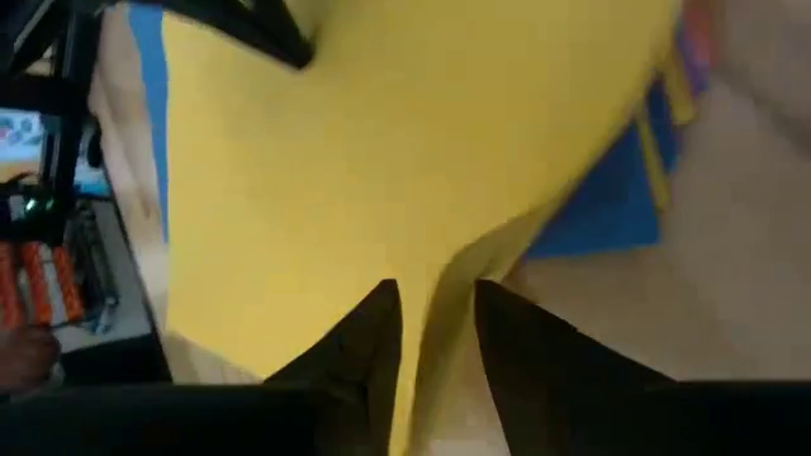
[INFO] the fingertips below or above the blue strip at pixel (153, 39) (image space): below
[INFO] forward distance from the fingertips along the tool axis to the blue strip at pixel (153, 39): 24.3 cm
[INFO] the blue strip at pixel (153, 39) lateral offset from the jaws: left by 20.1 cm
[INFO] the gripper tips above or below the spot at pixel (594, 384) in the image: above
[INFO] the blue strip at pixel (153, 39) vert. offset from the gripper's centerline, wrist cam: up by 8.2 cm
